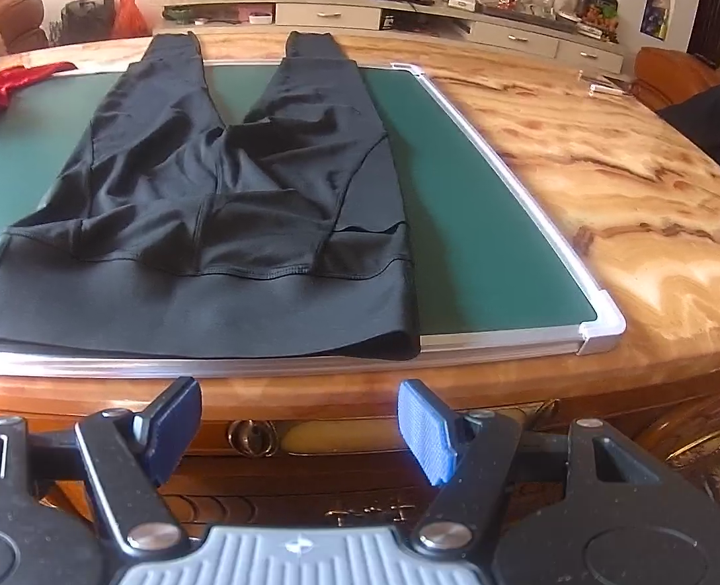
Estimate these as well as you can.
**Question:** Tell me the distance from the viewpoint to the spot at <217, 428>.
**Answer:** 304mm

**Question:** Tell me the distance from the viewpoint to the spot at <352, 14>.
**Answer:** 1873mm

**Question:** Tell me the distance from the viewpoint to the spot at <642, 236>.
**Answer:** 457mm

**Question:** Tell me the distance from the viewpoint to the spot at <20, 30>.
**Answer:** 1169mm

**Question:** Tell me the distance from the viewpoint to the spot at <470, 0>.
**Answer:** 1926mm

